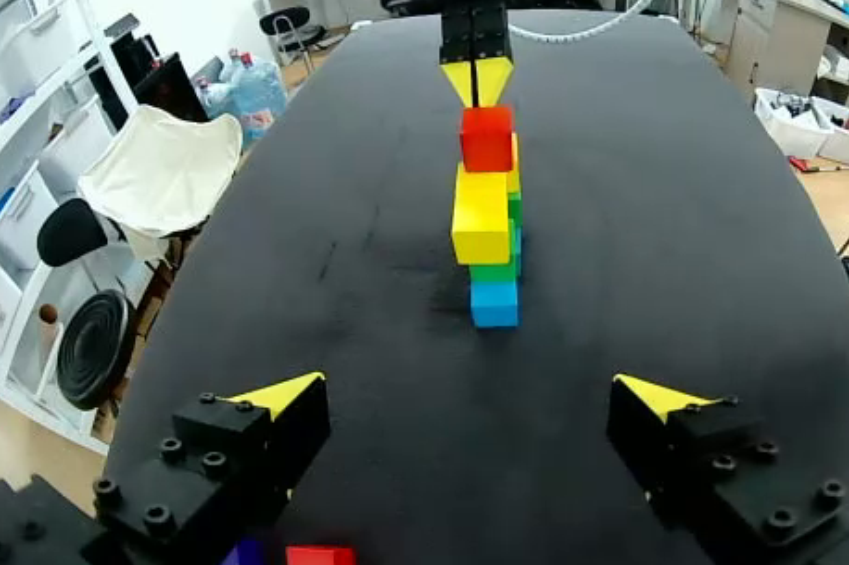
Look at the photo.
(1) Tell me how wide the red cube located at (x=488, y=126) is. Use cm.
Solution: about 3.0 cm
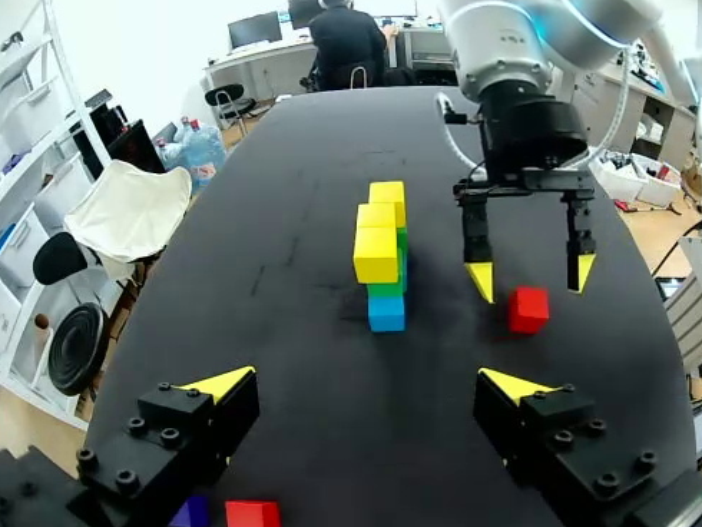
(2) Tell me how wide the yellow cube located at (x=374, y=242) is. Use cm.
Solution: about 3.1 cm
